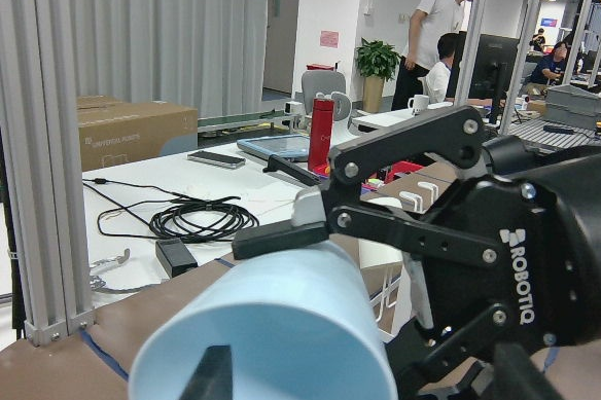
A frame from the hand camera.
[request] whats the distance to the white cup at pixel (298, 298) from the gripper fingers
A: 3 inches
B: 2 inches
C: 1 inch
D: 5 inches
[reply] B: 2 inches
